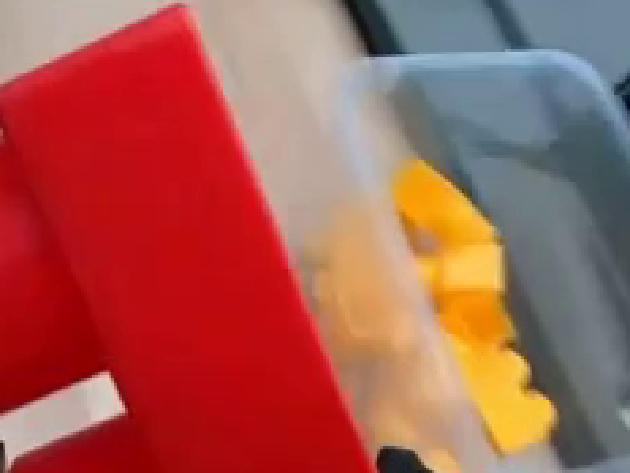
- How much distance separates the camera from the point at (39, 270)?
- 7.9 cm
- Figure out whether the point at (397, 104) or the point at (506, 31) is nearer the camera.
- The point at (397, 104)
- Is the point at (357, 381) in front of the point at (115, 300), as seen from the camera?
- No
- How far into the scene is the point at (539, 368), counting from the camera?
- 62.1 cm
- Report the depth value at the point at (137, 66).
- 7.8 cm
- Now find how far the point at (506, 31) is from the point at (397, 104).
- 182.8 cm
